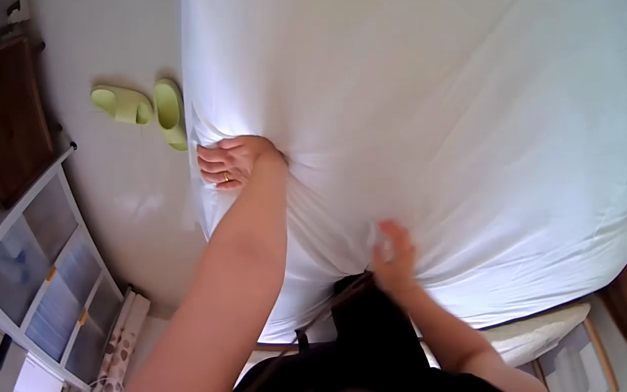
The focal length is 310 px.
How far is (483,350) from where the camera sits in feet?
1.299

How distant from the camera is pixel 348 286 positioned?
30.20 inches

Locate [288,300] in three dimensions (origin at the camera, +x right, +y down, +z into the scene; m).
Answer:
(-0.058, 0.252, 0.705)

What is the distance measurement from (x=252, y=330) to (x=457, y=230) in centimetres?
45.6

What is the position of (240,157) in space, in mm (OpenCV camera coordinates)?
(-120, -62, 488)

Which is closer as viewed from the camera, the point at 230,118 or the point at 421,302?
the point at 230,118

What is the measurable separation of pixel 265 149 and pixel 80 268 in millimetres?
1265

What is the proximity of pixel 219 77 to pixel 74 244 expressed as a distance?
1.240 metres

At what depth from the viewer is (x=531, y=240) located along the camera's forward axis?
633 mm

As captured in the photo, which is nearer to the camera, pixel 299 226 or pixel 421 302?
pixel 421 302

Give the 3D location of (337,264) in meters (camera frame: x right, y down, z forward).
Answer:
(0.053, 0.149, 0.655)

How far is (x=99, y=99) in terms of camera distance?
0.830 meters

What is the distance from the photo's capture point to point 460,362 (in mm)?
398

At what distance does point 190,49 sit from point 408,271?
506 millimetres

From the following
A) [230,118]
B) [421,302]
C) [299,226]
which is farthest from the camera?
[299,226]

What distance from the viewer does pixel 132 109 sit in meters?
0.875

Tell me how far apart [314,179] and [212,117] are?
0.189 meters

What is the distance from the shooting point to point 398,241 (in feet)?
1.709

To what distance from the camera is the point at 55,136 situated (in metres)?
0.905

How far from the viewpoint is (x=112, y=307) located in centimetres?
150.7

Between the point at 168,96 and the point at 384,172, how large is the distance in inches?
30.40

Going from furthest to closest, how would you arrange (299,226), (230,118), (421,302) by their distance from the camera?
1. (299,226)
2. (421,302)
3. (230,118)
